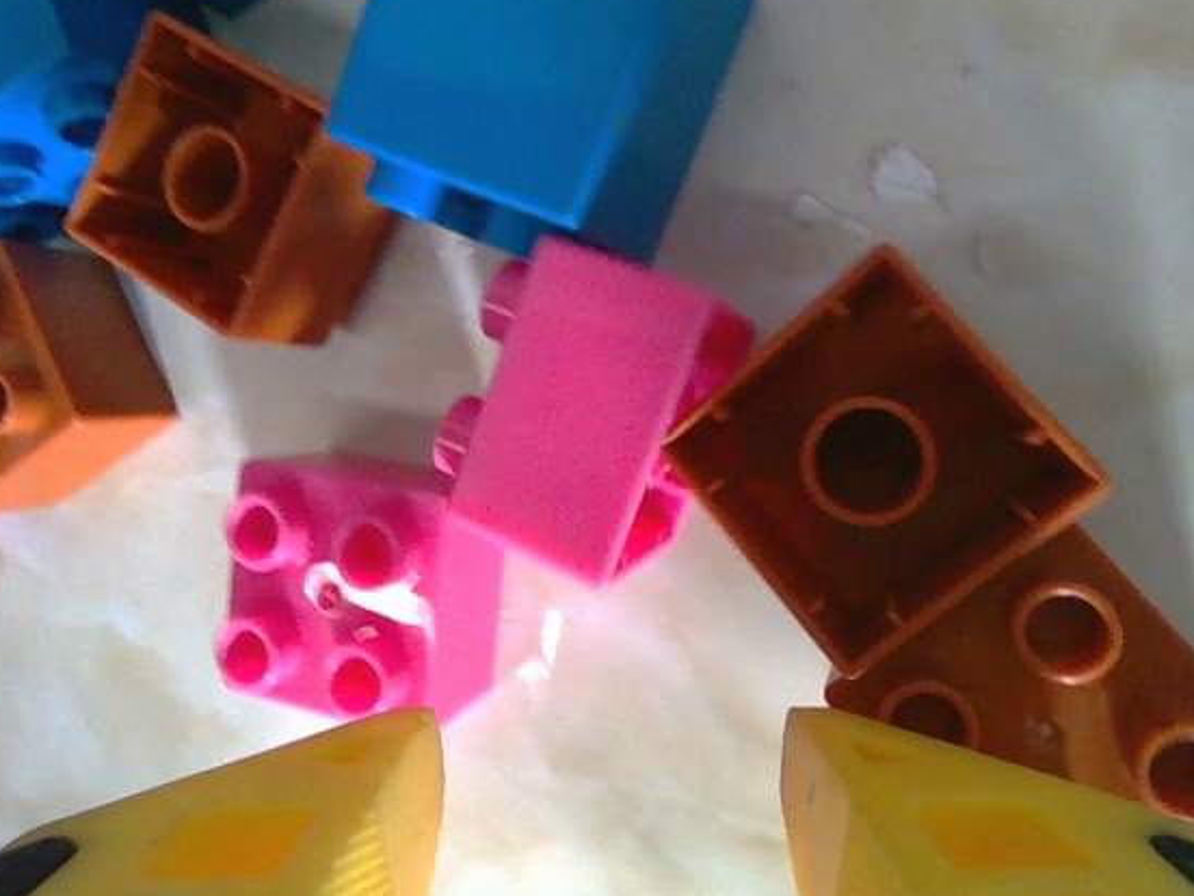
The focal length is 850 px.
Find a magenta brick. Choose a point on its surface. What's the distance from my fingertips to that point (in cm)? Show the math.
Where the fingertips would meet: at (613, 750), depth: about 9.3 cm
Magenta brick: at (615, 345), depth: about 8.4 cm
Forward = object depth - fingertip depth = 8.4 - 9.3 = -0.9 cm
Right of the fingertips: about 0.0 cm
Down from the fingertips: about -4.4 cm
Total distance = sqrt(forward^2 + right^2 + down^2) = sqrt((-0.9)^2 + 0.0^2 + (-4.4)^2) = 4.5 cm
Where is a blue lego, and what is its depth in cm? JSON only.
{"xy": [544, 53], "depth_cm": 8.5}
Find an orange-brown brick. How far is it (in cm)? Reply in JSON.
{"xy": [37, 377], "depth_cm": 12.1}
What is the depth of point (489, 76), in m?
0.086
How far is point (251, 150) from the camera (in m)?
0.107
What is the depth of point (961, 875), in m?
0.059
